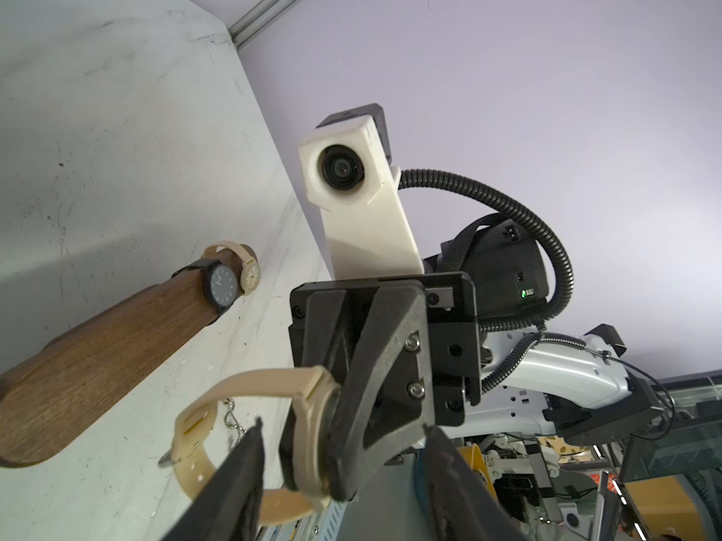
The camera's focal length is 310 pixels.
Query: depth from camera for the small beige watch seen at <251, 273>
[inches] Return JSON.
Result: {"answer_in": 13.4}
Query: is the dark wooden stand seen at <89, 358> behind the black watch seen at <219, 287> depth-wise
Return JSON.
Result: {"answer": false}
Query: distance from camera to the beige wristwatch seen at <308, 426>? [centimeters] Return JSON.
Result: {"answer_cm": 9.0}
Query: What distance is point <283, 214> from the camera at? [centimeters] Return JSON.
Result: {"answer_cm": 62.7}
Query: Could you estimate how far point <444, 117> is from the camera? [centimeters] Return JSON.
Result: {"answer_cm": 64.9}
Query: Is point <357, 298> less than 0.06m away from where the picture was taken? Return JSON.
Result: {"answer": false}
